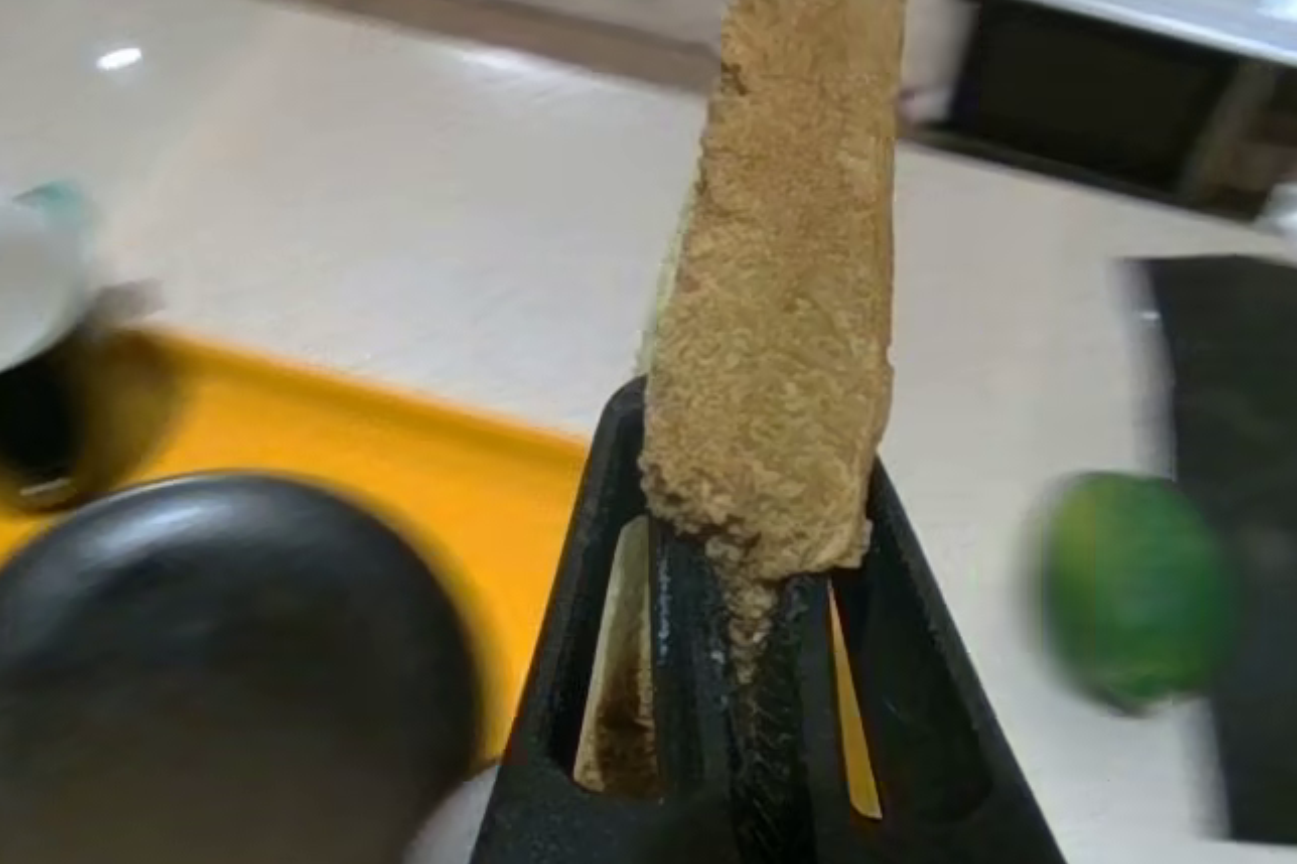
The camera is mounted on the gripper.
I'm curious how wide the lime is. approx. 6.4 cm
